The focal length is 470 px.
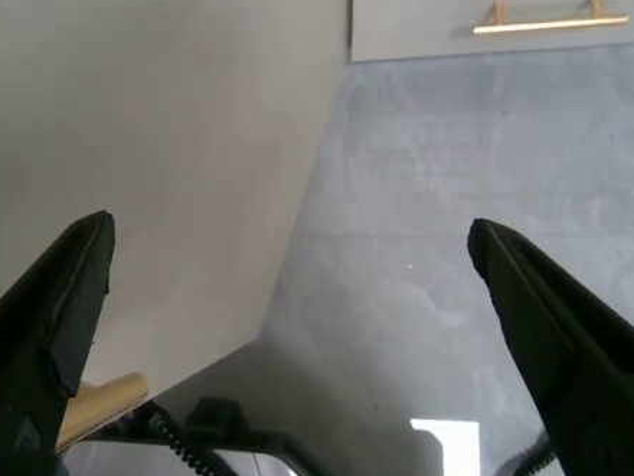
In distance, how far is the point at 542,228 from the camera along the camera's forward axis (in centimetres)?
69.0

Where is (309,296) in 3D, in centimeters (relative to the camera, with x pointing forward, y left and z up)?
(69.7, 1.4, -8.6)

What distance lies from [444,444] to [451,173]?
37.8 centimetres

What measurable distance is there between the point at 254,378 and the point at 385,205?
0.319 m

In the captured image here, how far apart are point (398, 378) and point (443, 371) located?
6.2 centimetres

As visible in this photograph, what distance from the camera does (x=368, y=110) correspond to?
0.712 metres

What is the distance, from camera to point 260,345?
69.6 centimetres

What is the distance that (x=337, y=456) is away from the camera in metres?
0.682

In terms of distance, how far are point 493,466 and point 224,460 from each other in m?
0.401

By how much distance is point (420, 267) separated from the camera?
2.272ft

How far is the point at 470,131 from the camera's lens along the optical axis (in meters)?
0.700

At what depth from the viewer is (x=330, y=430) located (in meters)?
0.687

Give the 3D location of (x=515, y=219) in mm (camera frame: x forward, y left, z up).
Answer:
(696, -273, 25)

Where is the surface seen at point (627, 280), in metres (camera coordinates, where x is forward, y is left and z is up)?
(0.687, -0.415, -0.058)

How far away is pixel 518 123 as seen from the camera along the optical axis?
695 millimetres

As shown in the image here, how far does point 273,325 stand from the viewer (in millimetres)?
696

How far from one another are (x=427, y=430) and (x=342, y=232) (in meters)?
0.299

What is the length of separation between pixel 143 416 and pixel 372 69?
56.8 cm
